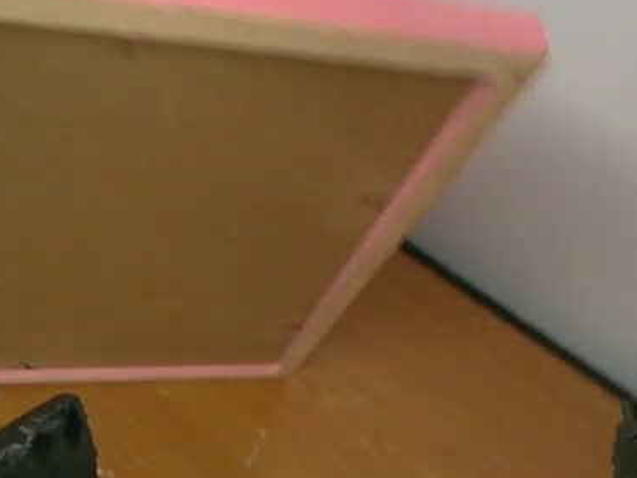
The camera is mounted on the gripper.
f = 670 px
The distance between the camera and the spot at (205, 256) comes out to 15.1 in.
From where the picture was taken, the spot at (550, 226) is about 24.8 in away.
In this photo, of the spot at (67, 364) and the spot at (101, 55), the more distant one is the spot at (67, 364).
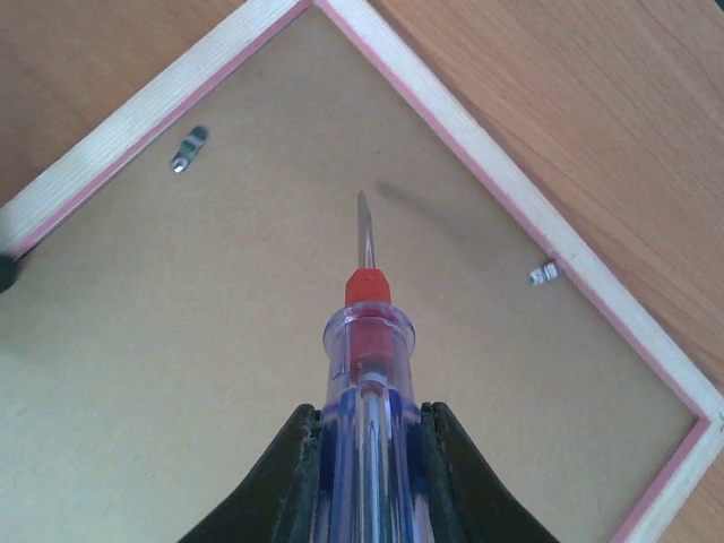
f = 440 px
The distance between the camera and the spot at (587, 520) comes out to 9.7 in.
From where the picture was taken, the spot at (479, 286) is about 9.4 in away.
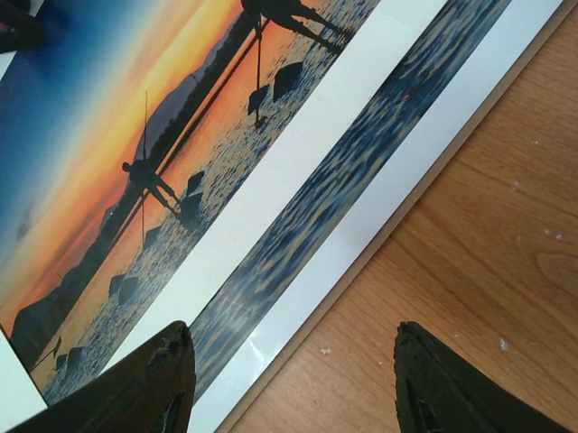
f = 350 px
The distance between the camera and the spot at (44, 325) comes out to 8.8 in.
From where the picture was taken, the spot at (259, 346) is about 6.8 in away.
